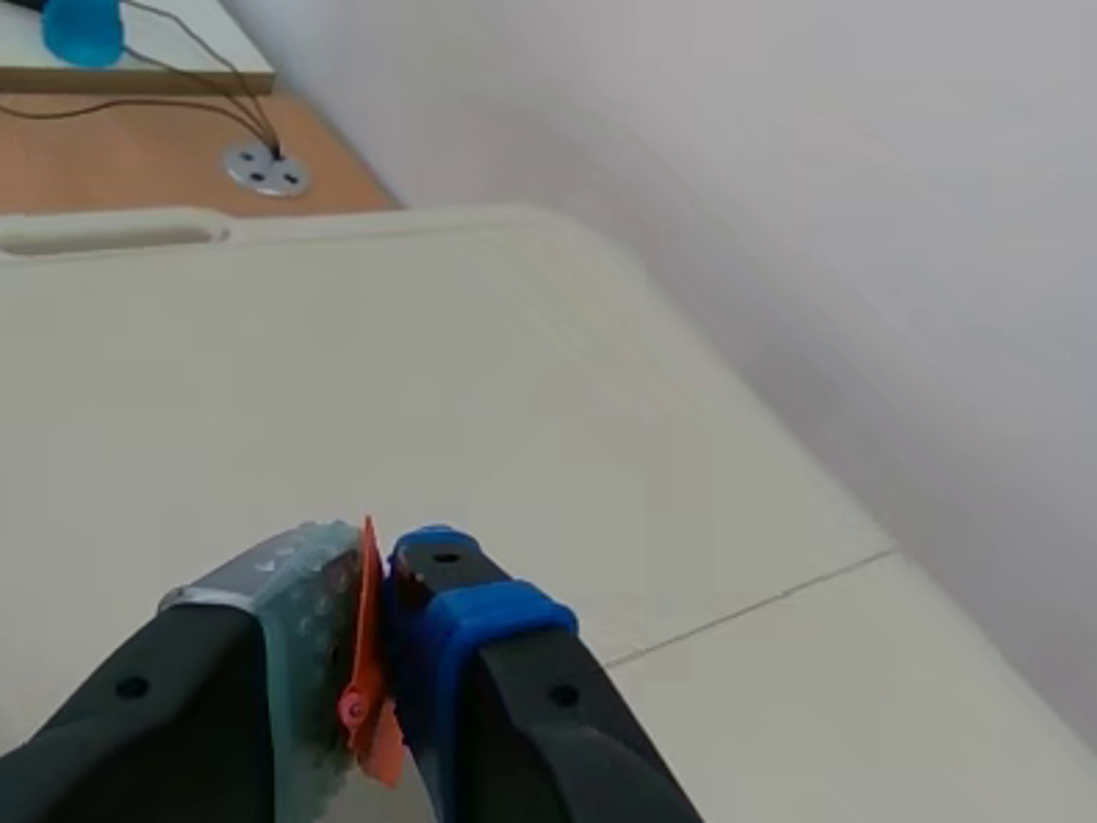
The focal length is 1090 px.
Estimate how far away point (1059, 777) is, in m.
0.43
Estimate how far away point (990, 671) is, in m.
0.46
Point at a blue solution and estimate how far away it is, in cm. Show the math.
Location: (84, 15)
Edges: (45, 8), (120, 8)
Size in the image = 120 - 45 = 75 px
Real size ≈ 6.2 cm
Depth = focal length · real size / size in the image = 1090 · 6.2 / 75 = 90.1 cm
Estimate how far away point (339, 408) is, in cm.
44.0
